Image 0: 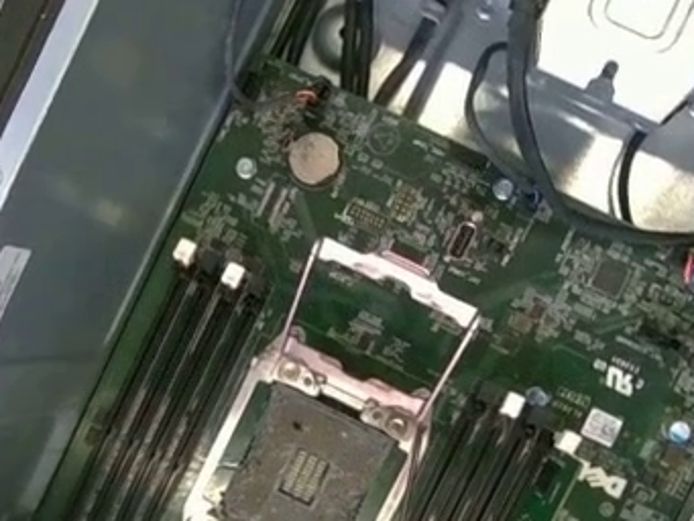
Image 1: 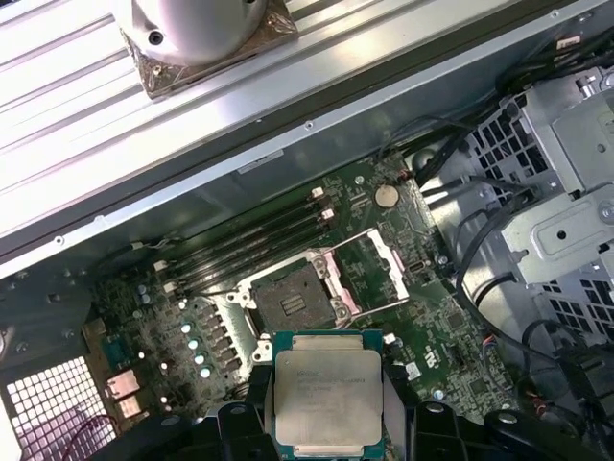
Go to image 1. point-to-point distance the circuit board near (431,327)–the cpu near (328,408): 20 cm
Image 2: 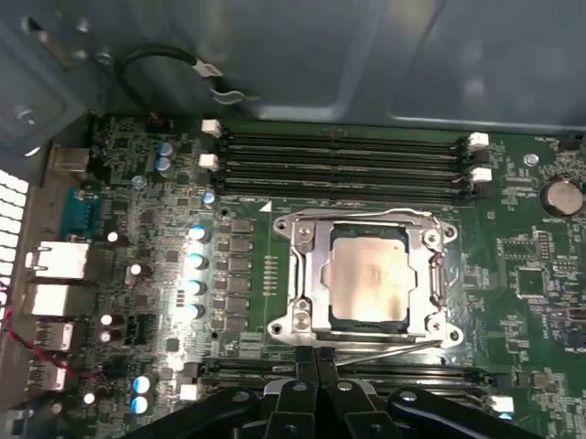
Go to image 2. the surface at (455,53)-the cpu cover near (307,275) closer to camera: the surface at (455,53)
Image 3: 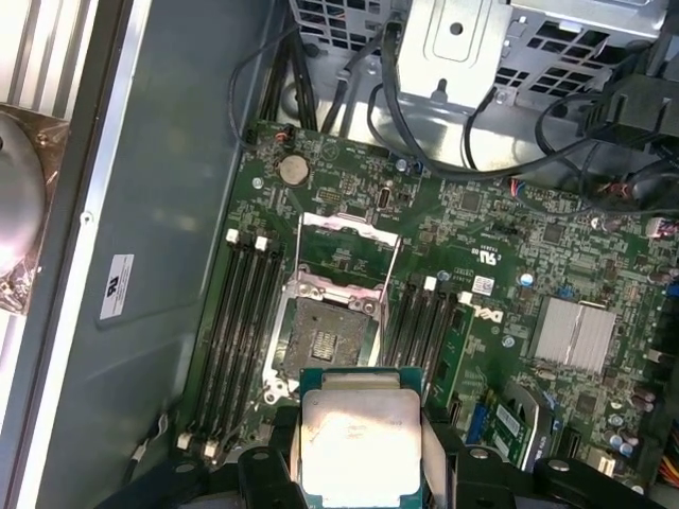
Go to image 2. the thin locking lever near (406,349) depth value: 19 cm
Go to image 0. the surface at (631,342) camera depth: 31 cm
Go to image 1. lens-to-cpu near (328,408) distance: 15 cm
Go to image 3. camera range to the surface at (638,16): 20 cm
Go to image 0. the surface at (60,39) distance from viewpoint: 18 cm
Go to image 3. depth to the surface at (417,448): 15 cm
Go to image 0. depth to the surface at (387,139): 32 cm
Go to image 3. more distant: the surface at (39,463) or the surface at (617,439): the surface at (617,439)
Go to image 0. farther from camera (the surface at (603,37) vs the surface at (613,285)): the surface at (613,285)
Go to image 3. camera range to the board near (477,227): 29 cm
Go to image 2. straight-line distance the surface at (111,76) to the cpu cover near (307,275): 14 cm
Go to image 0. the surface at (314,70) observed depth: 34 cm
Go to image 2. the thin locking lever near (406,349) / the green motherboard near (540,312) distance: 8 cm
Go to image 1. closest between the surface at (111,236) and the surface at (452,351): the surface at (111,236)
